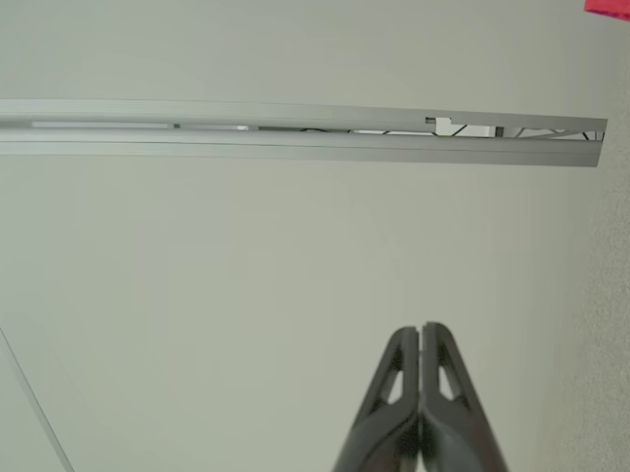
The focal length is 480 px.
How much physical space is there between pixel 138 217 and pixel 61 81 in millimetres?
198

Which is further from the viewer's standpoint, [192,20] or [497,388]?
[497,388]

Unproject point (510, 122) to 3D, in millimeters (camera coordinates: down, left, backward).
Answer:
(-161, -271, -654)

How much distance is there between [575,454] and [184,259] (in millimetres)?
624

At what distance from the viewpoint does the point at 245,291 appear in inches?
31.83

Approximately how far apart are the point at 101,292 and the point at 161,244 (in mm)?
139

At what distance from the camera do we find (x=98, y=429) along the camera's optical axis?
976 millimetres

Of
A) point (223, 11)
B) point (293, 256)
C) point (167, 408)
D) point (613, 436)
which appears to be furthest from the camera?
point (167, 408)

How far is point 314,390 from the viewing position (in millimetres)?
877

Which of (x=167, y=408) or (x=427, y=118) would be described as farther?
(x=167, y=408)

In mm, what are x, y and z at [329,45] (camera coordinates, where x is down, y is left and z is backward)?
(-245, -22, -665)

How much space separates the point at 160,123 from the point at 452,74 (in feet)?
1.33

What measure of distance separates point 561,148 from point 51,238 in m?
0.76

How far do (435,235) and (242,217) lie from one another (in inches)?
11.43

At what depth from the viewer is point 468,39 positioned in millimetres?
625

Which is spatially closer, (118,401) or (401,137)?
(401,137)

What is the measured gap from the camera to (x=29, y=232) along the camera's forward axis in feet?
2.66

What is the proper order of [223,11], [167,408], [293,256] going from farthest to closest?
[167,408]
[293,256]
[223,11]

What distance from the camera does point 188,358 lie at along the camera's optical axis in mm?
874

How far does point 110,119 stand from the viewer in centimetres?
73.9

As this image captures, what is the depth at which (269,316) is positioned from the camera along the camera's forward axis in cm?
82.3

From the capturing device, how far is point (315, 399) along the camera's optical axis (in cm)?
88.5

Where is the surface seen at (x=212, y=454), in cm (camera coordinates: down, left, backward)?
(43.9, 20.5, -97.1)
